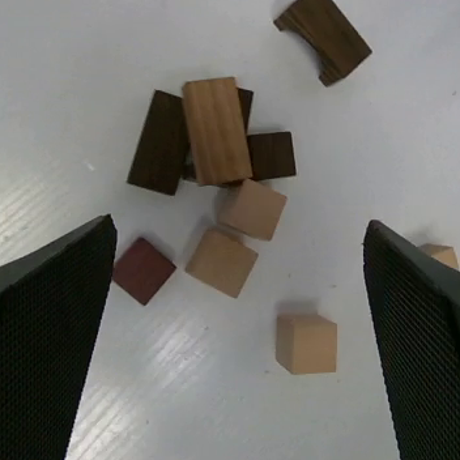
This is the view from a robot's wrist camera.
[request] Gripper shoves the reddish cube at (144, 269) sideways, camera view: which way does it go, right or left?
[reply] left
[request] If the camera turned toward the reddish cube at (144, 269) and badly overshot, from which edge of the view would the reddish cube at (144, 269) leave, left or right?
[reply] right
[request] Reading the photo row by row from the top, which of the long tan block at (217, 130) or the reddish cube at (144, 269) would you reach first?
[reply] the long tan block
